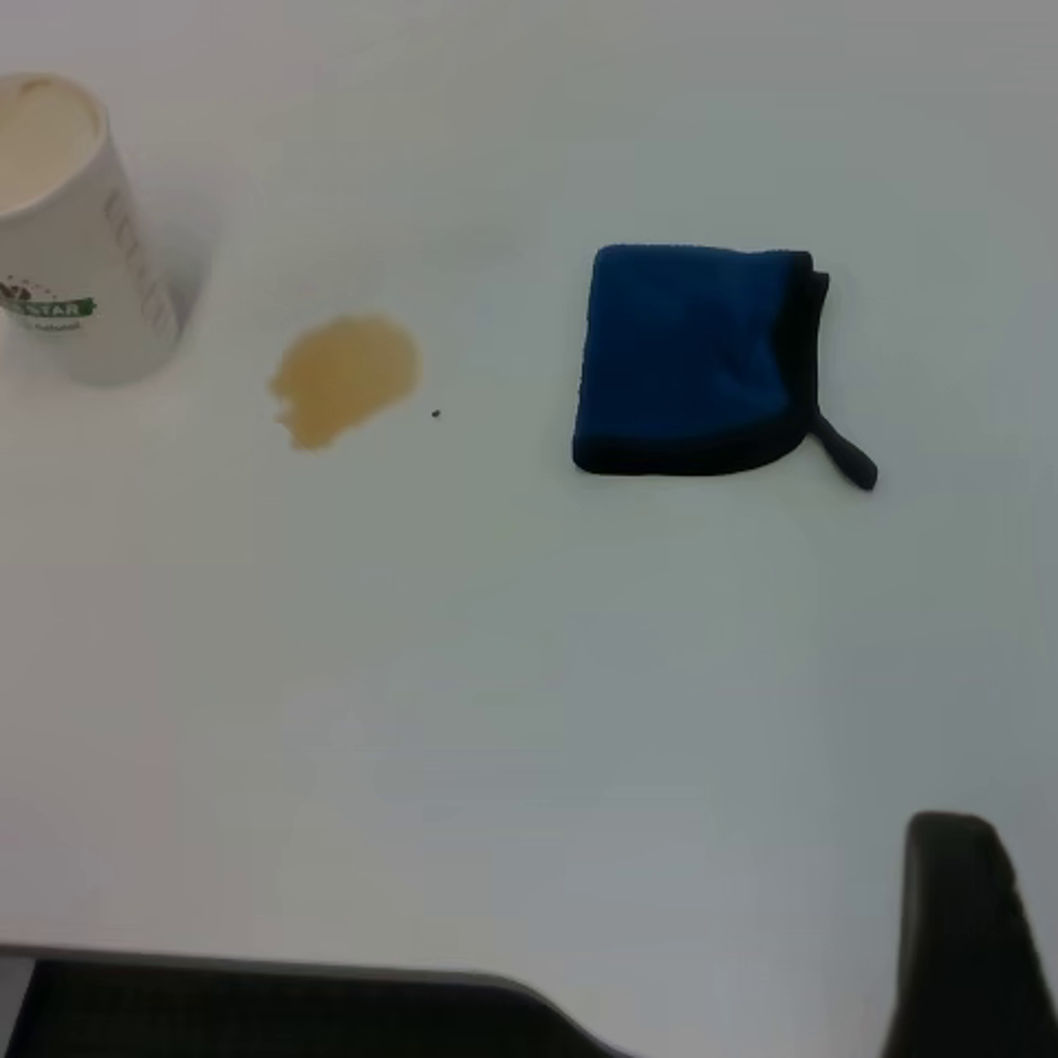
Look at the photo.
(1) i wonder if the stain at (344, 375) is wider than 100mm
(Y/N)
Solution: N
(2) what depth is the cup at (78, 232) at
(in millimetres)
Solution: 533
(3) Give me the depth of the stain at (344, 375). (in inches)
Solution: 24.0
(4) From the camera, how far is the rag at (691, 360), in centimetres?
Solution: 59.6
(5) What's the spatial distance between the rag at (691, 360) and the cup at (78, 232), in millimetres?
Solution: 253
